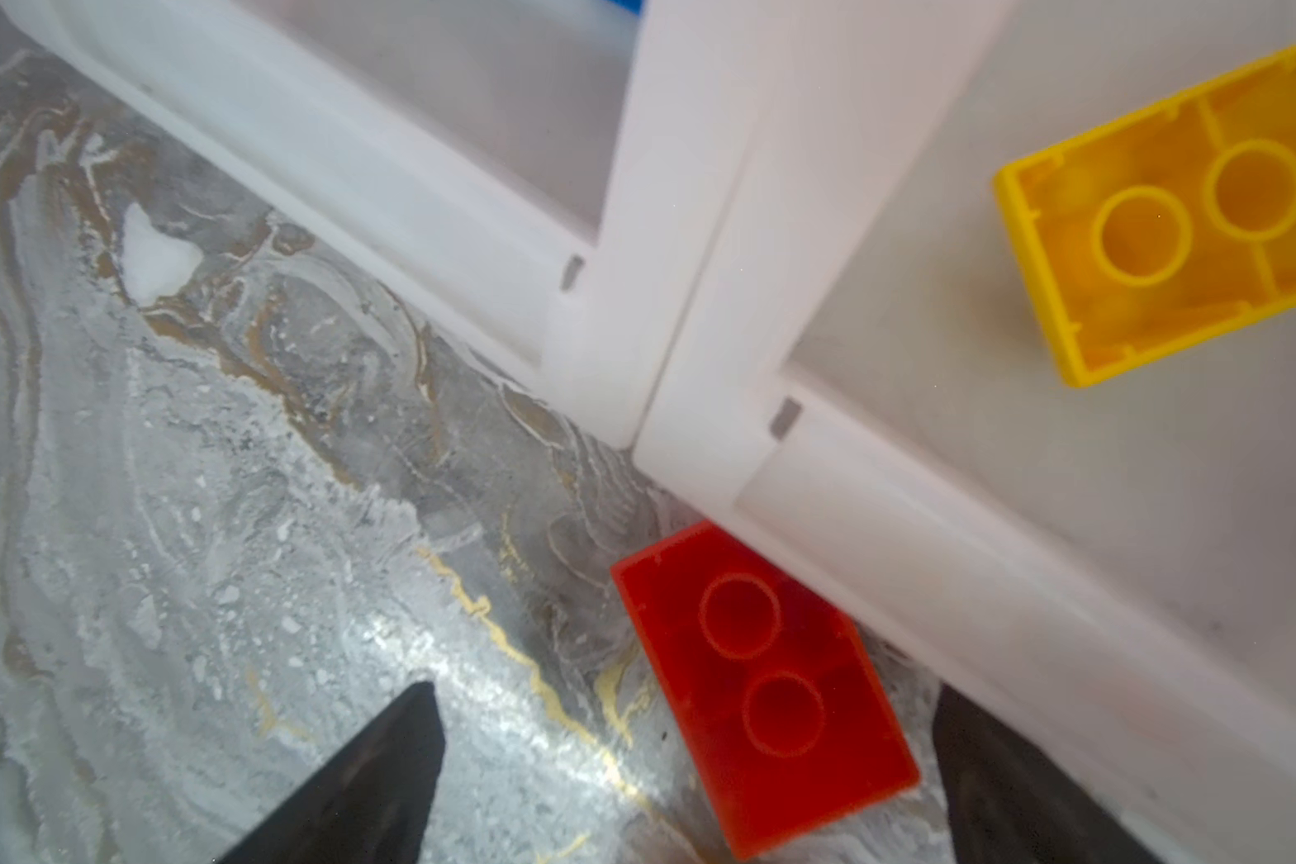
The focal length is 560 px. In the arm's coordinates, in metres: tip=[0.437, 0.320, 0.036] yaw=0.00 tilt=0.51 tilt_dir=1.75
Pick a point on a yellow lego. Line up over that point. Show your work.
Yellow lego: pixel (1292, 178)
Going straight down, the gripper lands at: (676, 713)
Offset right in the image ≈ 0.087 m
Offset up in the image ≈ 0.077 m
Image right, in the arm's axes = (cos(yaw), sin(yaw)) = (cos(0.00), sin(0.00)) = (1.000, 0.000)
Image up, in the arm's axes = (-sin(yaw), cos(yaw)) = (0.000, 1.000)
Move = offset right × image right + offset up × image up = 0.087 × (1.000, 0.000) + 0.077 × (0.000, 1.000) = (0.087, 0.077) m
New position = tip + move = (0.437, 0.320) + (0.087, 0.077) = (0.524, 0.397) m
Distance to move = √(0.087² + 0.077²) = 0.116 m
Already lined up (within 0.02 m)? 0.116 ≥ 0.02, so no
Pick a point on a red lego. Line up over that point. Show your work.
Red lego: pixel (757, 652)
Going straight down, the gripper lands at: (676, 713)
Offset right in the image ≈ 0.014 m
Offset up in the image ≈ 0.011 m
Image right, in the arm's axes = (cos(yaw), sin(yaw)) = (cos(0.00), sin(0.00)) = (1.000, 0.000)
Image up, in the arm's axes = (-sin(yaw), cos(yaw)) = (0.000, 1.000)
Move = offset right × image right + offset up × image up = 0.014 × (1.000, 0.000) + 0.011 × (0.000, 1.000) = (0.014, 0.011) m
New position = tip + move = (0.437, 0.320) + (0.014, 0.011) = (0.451, 0.331) m
Distance to move = √(0.014² + 0.011²) = 0.018 m
Already lined up (within 0.02 m)? 0.018 < 0.02, so yes
